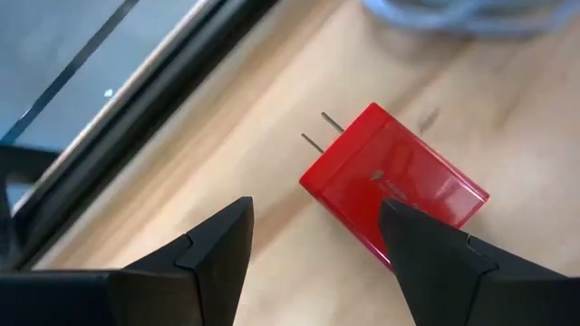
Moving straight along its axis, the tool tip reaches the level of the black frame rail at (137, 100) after 58 mm.
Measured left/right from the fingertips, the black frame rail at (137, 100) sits 91 mm left.
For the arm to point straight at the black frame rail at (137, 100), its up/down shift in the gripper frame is 35 mm up.
